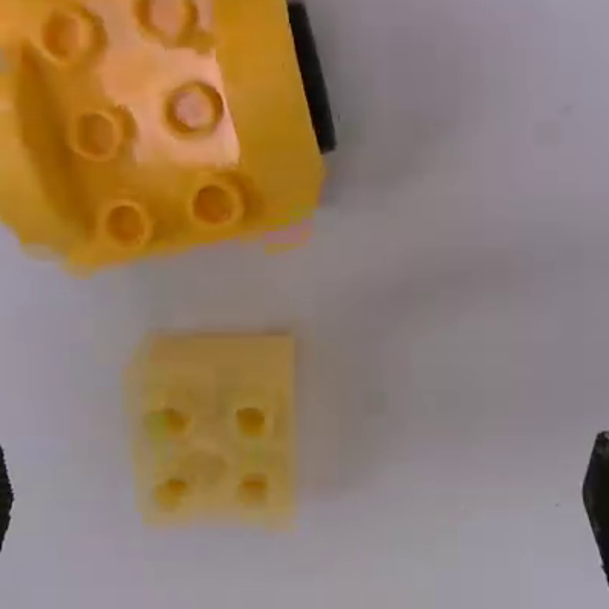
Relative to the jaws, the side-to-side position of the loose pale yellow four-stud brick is 16 millimeters left.
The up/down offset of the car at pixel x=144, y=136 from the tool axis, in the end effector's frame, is 46 millimeters up.
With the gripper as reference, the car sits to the left.
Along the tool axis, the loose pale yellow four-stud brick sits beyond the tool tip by 23 millimeters.
